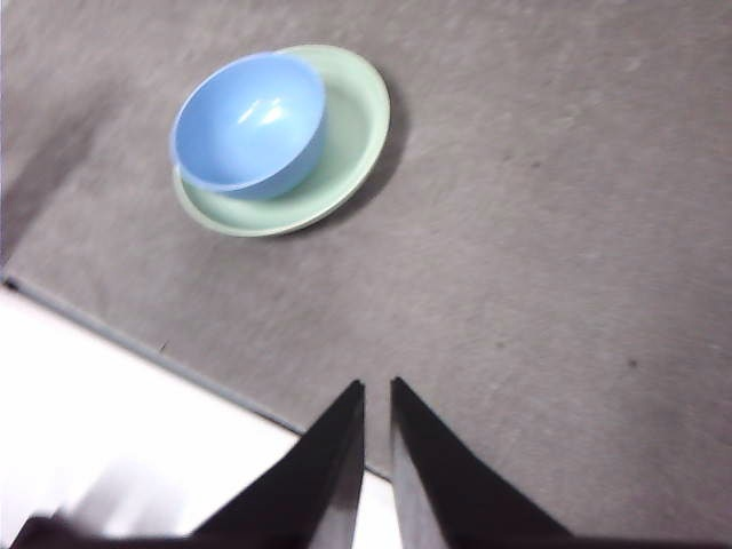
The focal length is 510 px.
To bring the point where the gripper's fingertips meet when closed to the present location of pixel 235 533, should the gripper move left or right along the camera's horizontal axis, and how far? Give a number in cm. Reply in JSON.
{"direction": "left", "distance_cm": 1.9}

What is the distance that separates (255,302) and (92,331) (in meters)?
0.152

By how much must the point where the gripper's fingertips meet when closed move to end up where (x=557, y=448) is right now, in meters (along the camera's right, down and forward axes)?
(0.111, 0.079, 0.196)

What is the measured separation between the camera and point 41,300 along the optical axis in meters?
0.474

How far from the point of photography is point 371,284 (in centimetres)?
39.8

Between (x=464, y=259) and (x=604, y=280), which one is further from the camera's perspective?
(x=464, y=259)

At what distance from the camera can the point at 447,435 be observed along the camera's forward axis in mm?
94

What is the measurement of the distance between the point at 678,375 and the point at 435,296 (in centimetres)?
16.2

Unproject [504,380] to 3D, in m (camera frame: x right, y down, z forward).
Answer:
(0.086, 0.072, 0.344)

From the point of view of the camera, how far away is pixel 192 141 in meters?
0.445

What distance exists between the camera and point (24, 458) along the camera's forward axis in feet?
1.333

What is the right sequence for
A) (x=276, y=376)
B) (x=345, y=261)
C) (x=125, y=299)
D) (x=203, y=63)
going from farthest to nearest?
(x=203, y=63)
(x=125, y=299)
(x=345, y=261)
(x=276, y=376)

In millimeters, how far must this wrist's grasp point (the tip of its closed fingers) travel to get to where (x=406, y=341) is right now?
251

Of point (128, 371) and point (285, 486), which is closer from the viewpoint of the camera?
point (285, 486)

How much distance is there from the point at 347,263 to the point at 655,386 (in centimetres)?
22.9

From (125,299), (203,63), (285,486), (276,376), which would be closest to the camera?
(285,486)

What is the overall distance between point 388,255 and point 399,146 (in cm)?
10.5

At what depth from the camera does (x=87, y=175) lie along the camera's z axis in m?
0.529

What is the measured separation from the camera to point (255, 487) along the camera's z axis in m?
0.078

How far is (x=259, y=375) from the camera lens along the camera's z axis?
1.275 ft

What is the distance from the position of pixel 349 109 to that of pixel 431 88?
7.7cm

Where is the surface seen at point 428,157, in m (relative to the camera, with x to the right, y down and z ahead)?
(0.045, -0.098, 0.435)

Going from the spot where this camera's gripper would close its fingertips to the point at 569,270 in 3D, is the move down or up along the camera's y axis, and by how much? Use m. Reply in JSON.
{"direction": "up", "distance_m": 0.031}

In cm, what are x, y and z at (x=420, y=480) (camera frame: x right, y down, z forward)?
(0.7, 3.3, 8.1)

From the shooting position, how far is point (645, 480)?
0.301 meters

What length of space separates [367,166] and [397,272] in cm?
9.7

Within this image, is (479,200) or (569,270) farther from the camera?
(479,200)
